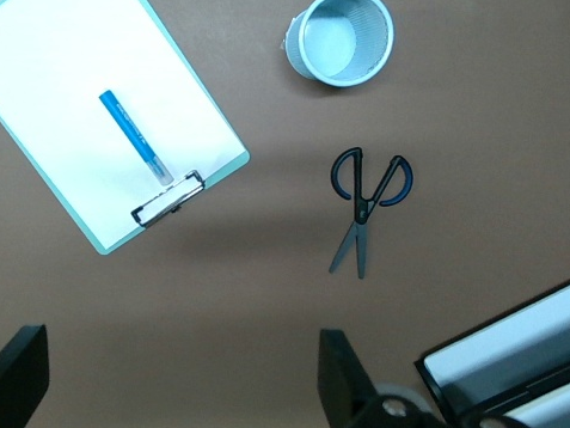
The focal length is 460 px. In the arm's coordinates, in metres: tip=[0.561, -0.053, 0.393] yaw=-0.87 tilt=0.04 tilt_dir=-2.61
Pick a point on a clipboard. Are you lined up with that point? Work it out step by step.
Clipboard: at (75, 35)
Spot straight below the gripper: (208, 170)
Offset right in the image ≈ -0.150 m
Offset up in the image ≈ 0.158 m
Image right, in the arm's axes = (cos(yaw), sin(yaw)) = (cos(-0.87), sin(-0.87)) = (0.645, -0.764)
Image up, in the arm's axes = (-sin(yaw), cos(yaw)) = (0.764, 0.645)
Move = offset right · image right + offset up · image up = -0.150 · (0.645, -0.764) + 0.158 · (0.764, 0.645) = (0.024, 0.217) m
Target = tip + move = (0.561, -0.053) + (0.024, 0.217) = (0.585, 0.164) m
Length of the move = √(0.024² + 0.217²) = 0.218 m
Lined up (within 0.02 m)? 0.218 ≥ 0.02, so no
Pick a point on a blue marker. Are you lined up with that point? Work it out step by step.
Blue marker: at (110, 101)
Spot straight below the gripper: (208, 170)
Offset right in the image ≈ -0.111 m
Offset up in the image ≈ 0.083 m
Image right, in the arm's axes = (cos(yaw), sin(yaw)) = (cos(-0.87), sin(-0.87)) = (0.645, -0.764)
Image up, in the arm's axes = (-sin(yaw), cos(yaw)) = (0.764, 0.645)
Move = offset right · image right + offset up · image up = -0.111 · (0.645, -0.764) + 0.083 · (0.764, 0.645) = (-0.008, 0.138) m
Target = tip + move = (0.561, -0.053) + (-0.008, 0.138) = (0.553, 0.085) m
Length of the move = √((-0.008)² + 0.138²) = 0.138 m
Lined up (within 0.02 m)? 0.138 ≥ 0.02, so no
